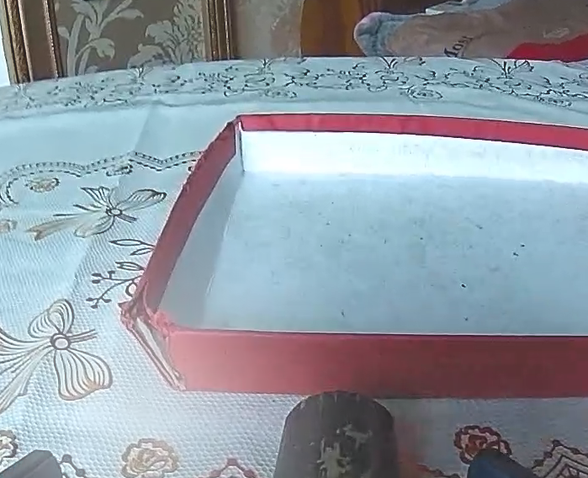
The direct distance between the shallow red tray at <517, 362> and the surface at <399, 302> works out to 0.073 metres.
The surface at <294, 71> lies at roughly 0.584 metres from the camera.
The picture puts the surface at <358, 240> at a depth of 0.301 metres.
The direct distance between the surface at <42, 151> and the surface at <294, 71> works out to 0.257 metres.
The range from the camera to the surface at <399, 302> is 0.258 metres.
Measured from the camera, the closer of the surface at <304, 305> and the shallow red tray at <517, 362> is the shallow red tray at <517, 362>.
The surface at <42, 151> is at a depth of 0.426 metres.
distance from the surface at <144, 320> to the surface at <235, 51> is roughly 1.056 metres
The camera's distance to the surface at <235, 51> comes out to 1.176 metres.
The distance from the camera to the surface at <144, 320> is 0.195 metres.
